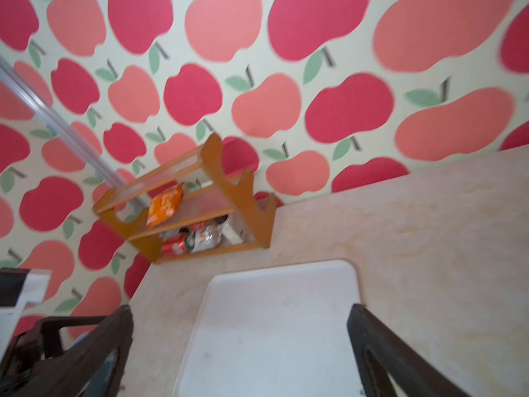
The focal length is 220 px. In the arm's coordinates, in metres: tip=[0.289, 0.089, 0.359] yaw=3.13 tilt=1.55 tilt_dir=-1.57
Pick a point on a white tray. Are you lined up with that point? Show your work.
White tray: pixel (270, 343)
Where the gripper would land if it went straight down: below the picture
Offset right in the picture: about -0.129 m
Offset up in the picture: about 0.194 m
Picture right, in the arm's axes = (cos(yaw), sin(yaw)) = (cos(3.13), sin(3.13)) = (-1.000, 0.012)
Picture up, in the arm's axes = (-sin(yaw), cos(yaw)) = (-0.012, -1.000)
Move = offset right * picture right + offset up * picture up = -0.129 * (-1.000, 0.012) + 0.194 * (-0.012, -1.000) = (0.127, -0.196) m
Target = tip + move = (0.289, 0.089) + (0.127, -0.196) = (0.416, -0.107) m
Distance to move = sqrt(0.127^2 + (-0.196)^2) = 0.234 m
Lined up (within 0.02 m)? 0.234 >= 0.02, so no
